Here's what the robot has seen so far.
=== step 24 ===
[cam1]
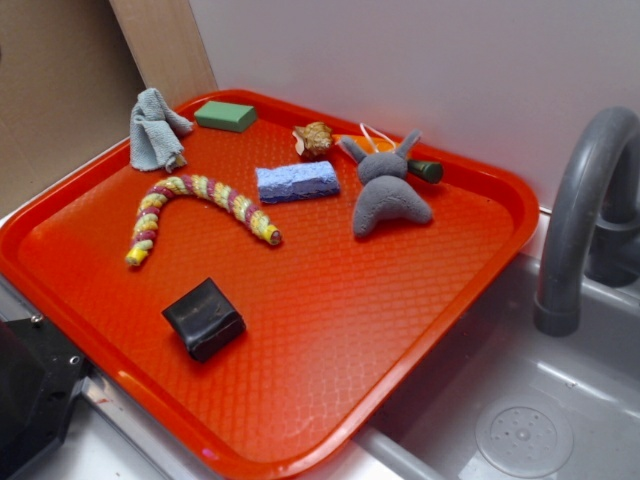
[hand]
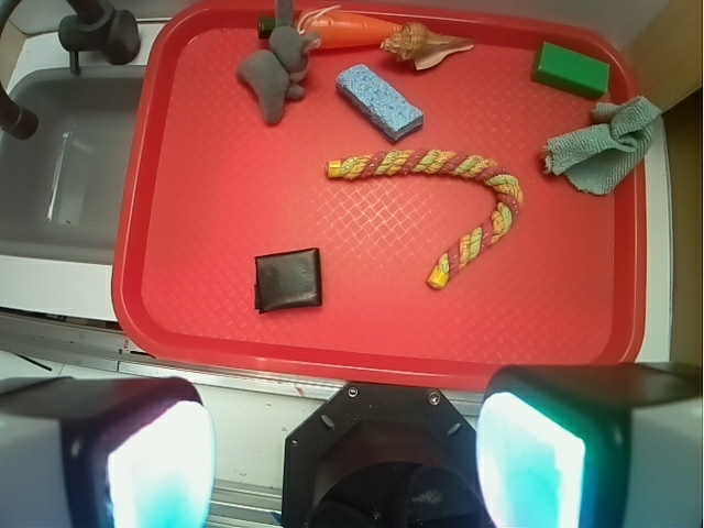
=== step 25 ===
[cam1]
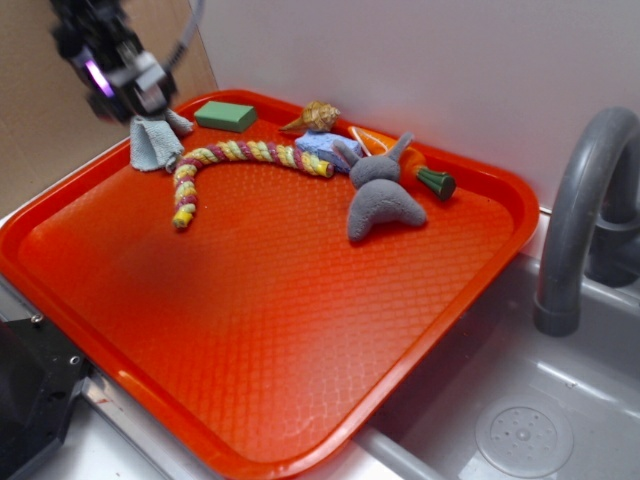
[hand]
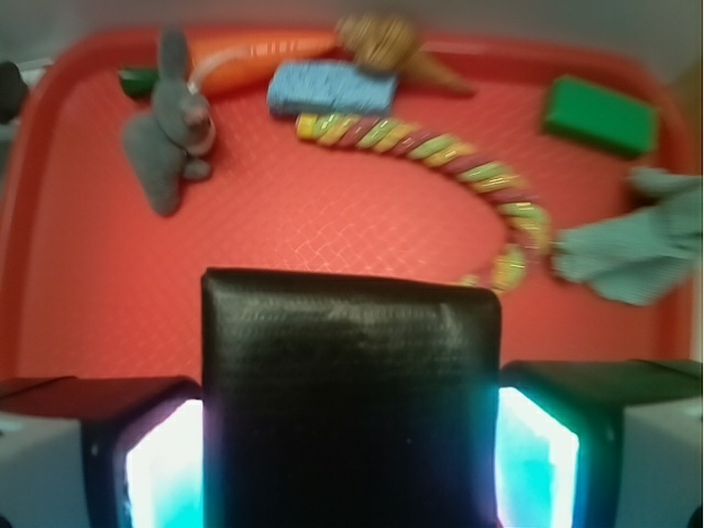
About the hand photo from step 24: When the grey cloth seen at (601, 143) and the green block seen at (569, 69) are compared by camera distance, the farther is the green block.
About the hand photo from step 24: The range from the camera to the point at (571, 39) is 28.9 centimeters.
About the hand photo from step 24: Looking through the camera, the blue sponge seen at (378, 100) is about 28.2 centimeters away.
